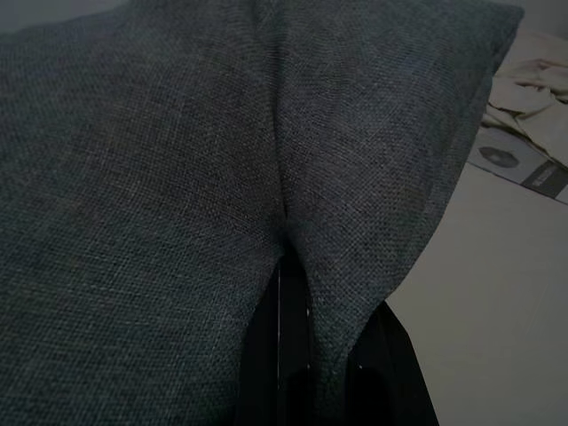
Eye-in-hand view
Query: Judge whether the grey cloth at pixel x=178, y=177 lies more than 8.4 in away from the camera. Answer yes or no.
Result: No
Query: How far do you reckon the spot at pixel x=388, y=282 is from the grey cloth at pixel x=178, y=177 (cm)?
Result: Roughly 5.4 cm.
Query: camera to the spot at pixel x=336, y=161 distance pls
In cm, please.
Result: 8.9 cm or so.
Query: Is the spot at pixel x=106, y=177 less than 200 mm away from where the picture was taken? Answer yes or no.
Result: Yes
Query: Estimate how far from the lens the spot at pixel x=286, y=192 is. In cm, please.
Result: Around 9.8 cm.
